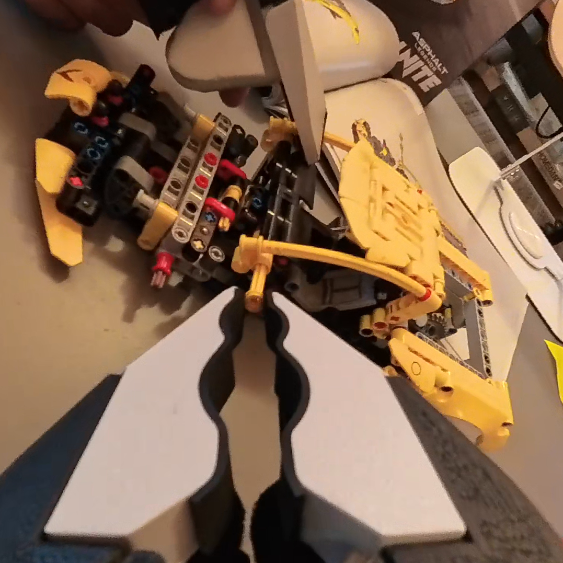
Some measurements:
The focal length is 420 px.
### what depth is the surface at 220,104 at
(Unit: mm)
272

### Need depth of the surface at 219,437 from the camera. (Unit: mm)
76

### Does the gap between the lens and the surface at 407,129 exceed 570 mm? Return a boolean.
false

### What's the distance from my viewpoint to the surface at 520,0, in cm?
40.9

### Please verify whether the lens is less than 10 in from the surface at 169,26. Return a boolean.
true

